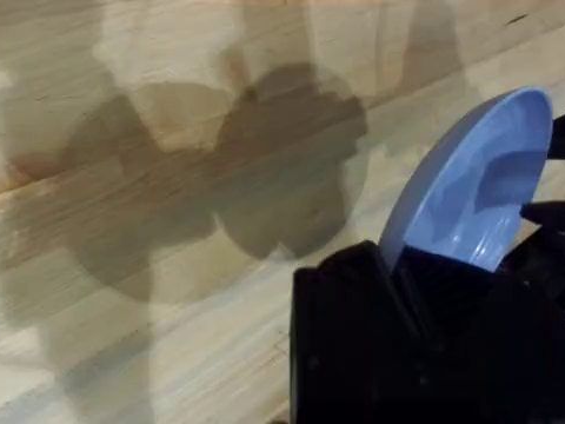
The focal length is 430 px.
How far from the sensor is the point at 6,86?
0.857 ft

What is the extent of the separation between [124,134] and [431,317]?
24.7 cm

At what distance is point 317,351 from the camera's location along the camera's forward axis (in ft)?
0.423

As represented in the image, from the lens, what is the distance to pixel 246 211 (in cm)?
38.2

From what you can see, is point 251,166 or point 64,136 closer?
point 64,136

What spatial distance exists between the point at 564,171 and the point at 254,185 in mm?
656

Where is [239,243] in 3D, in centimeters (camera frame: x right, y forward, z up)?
(-3.9, 38.6, -2.8)

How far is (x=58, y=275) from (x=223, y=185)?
0.460 ft

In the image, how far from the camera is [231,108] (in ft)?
1.150

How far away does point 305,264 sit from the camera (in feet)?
1.438

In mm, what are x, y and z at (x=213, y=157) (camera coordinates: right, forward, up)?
(-56, 351, 45)

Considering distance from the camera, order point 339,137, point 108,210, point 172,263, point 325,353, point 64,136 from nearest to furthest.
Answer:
1. point 325,353
2. point 64,136
3. point 108,210
4. point 172,263
5. point 339,137

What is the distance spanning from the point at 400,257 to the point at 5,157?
9.67 inches

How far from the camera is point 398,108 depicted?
0.466 metres

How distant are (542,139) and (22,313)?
0.341 meters

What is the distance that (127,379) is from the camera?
13.92 inches

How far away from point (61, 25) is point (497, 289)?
0.285 metres

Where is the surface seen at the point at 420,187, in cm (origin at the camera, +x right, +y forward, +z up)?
(5.8, 18.0, 1.0)

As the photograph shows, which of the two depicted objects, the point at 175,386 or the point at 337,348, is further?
the point at 175,386

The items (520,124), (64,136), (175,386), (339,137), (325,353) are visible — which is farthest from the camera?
(339,137)

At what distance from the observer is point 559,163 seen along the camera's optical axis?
746 mm

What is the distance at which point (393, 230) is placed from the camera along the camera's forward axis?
0.181m

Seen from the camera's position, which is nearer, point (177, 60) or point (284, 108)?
point (177, 60)
